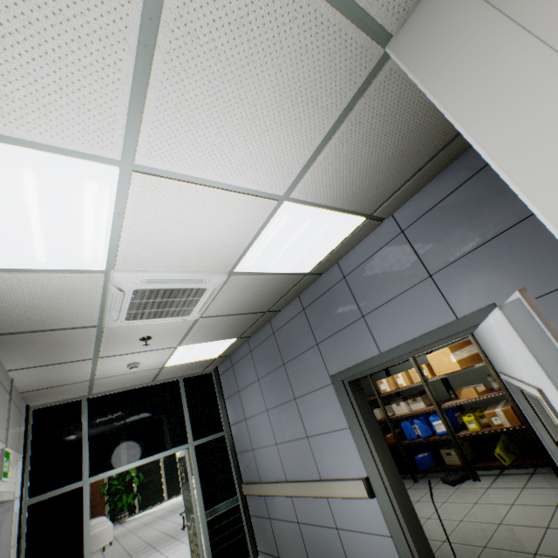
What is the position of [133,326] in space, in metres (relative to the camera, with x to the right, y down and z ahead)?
(-1.58, 0.52, 3.04)

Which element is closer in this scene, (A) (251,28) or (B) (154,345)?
(A) (251,28)

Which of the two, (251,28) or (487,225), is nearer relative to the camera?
(251,28)

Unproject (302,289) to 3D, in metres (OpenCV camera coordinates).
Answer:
(0.31, 0.13, 3.64)

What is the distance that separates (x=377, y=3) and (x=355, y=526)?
430 centimetres

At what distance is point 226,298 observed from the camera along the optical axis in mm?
3160

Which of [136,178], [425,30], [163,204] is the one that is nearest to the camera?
[425,30]

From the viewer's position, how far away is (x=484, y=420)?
16.0ft

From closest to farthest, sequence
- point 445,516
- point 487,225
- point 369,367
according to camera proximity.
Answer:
point 487,225, point 369,367, point 445,516

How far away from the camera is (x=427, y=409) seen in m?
5.38

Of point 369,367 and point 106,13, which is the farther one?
point 369,367

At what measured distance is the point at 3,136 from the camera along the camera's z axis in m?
1.15

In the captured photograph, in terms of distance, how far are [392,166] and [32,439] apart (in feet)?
19.5

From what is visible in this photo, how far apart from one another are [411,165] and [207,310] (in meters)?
2.52

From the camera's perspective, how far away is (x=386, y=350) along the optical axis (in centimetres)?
274

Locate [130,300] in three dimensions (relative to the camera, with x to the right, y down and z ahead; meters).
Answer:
(-1.30, 0.19, 2.44)

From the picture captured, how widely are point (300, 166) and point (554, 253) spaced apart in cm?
171

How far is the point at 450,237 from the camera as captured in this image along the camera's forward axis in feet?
7.46

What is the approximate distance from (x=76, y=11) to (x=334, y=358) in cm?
327

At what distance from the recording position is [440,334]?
2.30 m

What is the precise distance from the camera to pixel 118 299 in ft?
7.78

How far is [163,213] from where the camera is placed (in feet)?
5.79

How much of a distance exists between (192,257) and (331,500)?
10.8ft
